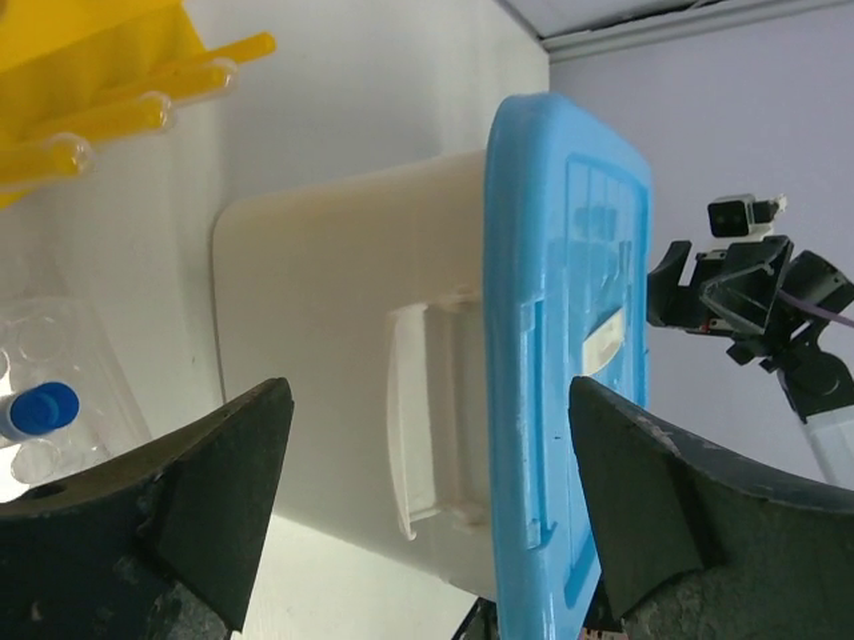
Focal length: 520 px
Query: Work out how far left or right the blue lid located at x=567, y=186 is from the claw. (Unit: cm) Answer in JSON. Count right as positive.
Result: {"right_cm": 5.4}
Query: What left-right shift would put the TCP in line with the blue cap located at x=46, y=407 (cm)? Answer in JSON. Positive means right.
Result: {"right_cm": -9.9}
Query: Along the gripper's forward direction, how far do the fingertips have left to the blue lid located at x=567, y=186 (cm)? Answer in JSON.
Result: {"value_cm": 8.5}
